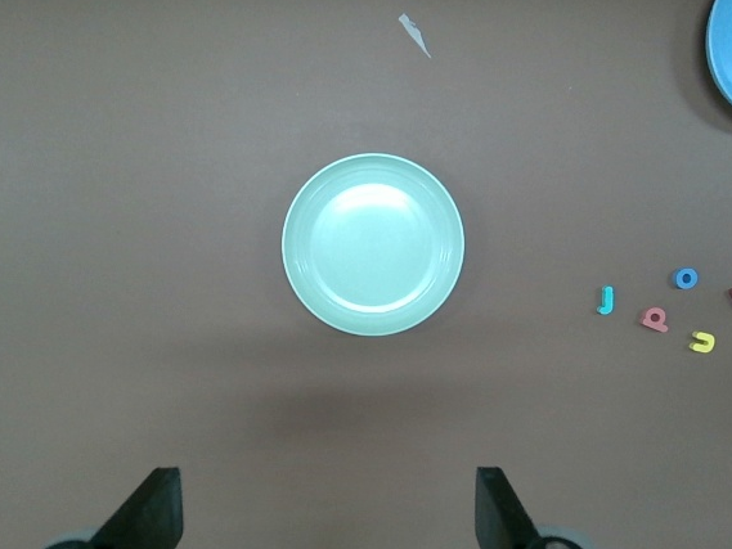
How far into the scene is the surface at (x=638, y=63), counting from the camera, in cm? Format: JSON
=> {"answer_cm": 56}
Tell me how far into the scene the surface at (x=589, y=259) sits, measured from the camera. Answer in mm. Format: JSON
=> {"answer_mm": 579}
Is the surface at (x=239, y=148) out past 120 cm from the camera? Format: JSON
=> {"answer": false}
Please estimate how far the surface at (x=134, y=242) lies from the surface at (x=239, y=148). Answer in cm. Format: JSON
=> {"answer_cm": 16}
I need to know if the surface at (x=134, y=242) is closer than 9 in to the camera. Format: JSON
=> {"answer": false}
